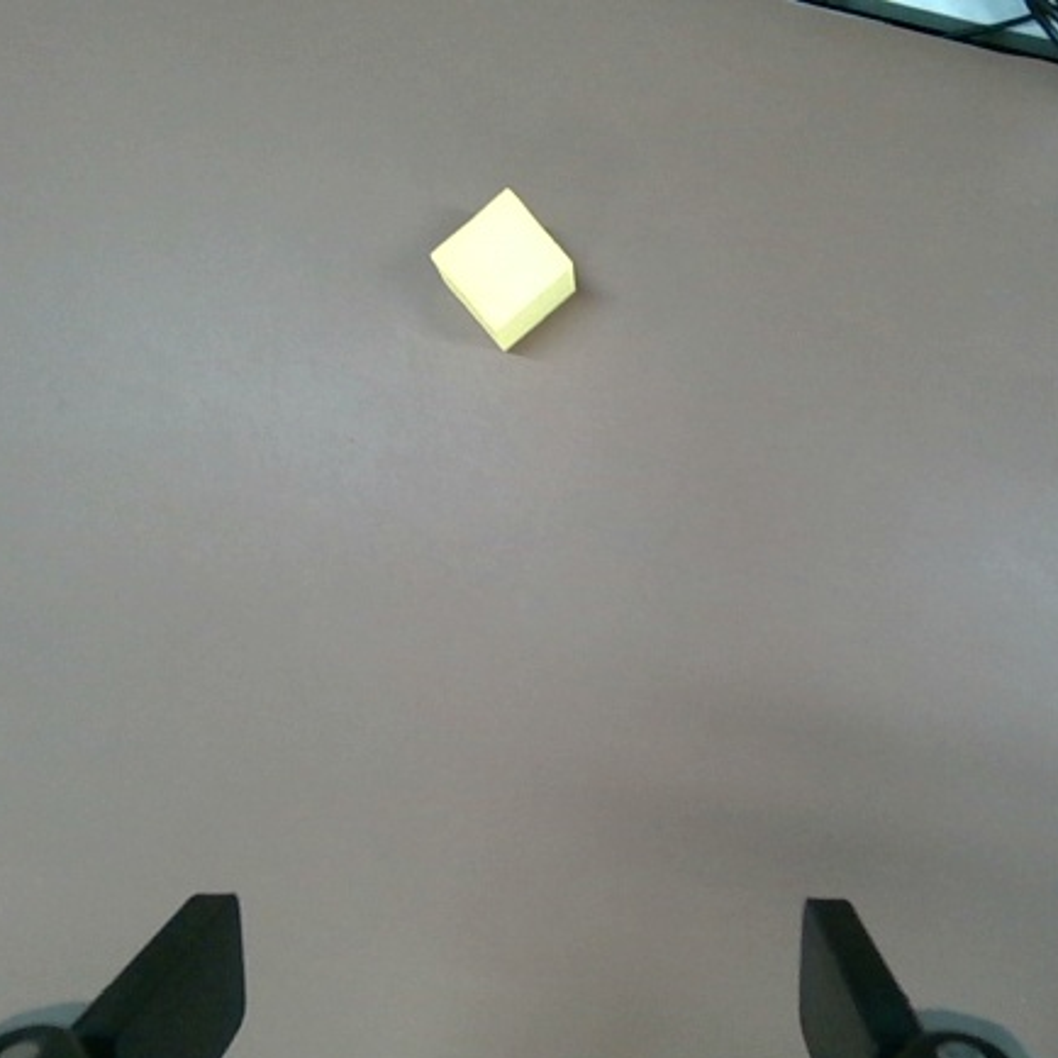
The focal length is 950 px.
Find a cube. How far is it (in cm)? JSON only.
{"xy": [510, 274], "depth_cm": 56.6}
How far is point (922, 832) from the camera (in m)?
0.641
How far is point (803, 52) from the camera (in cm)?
61.5
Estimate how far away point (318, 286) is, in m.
0.629
